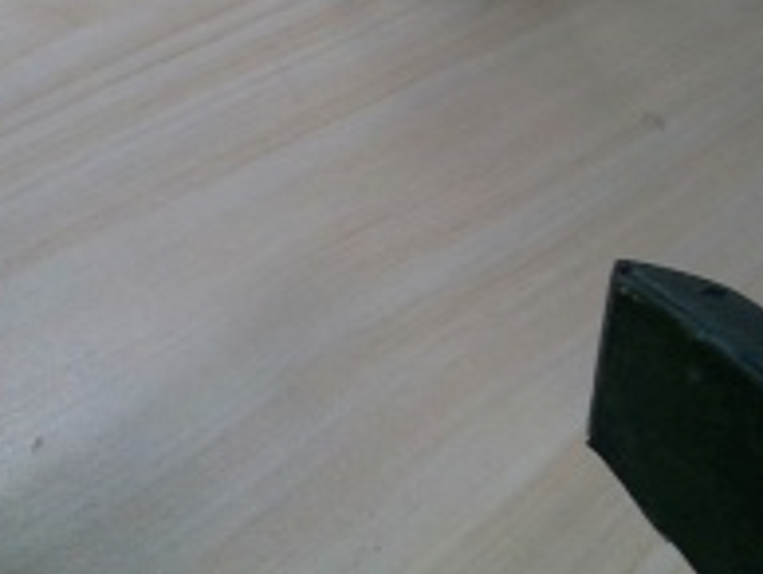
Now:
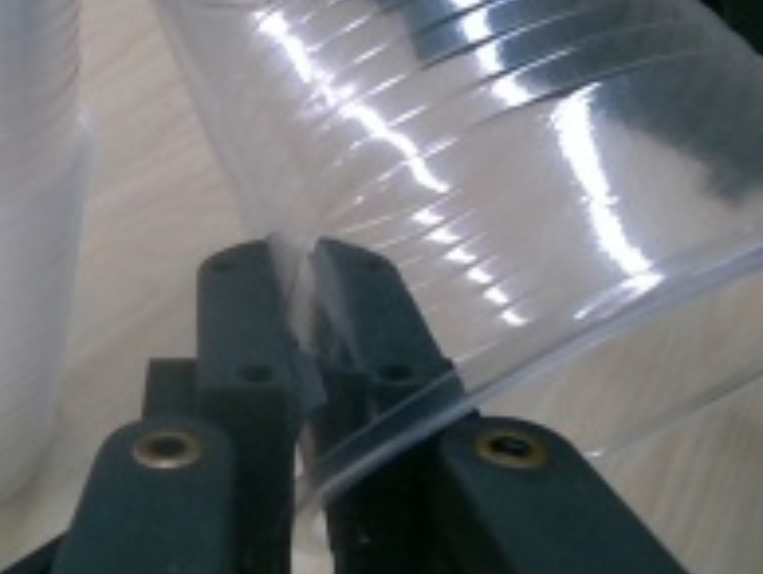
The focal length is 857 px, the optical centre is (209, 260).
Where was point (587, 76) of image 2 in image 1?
out of view
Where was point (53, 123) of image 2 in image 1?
out of view
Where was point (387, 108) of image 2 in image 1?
out of view
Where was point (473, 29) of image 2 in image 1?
out of view
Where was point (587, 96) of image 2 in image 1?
out of view
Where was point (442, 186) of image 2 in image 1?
out of view
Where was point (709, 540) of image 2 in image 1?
out of view
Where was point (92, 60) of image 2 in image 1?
out of view
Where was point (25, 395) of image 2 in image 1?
out of view
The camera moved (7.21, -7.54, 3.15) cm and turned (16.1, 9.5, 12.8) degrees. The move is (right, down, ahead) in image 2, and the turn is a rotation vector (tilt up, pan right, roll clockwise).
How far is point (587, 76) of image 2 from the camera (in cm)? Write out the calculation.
Same point in image 1: out of view, so can't triangulate
Depth ≈ 8.2 cm
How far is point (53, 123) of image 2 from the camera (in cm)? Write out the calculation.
Same point in image 1: out of view, so can't triangulate
Depth ≈ 16.4 cm
